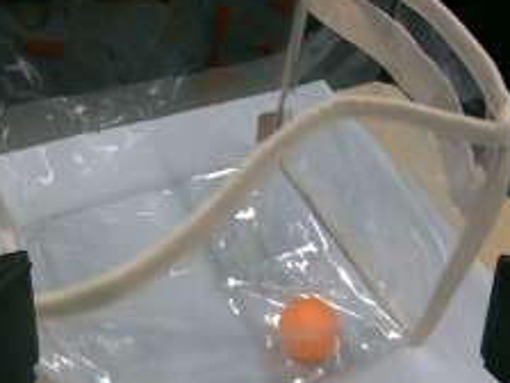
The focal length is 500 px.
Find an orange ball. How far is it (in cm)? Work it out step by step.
Location: (308, 320)
Endpoints: (308, 297), (308, 359)
Span in the image = 359 - 297 = 62 px
Physical span ≈ 4.0 cm
Distance from the camera = focal length * physical span / span in the image = 500 * 4.0 / 62 = 32.3 cm
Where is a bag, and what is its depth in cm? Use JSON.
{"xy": [219, 135], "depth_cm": 46.1}
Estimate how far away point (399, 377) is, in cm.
33.4
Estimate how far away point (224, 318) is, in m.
0.353
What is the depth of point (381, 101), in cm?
19.3
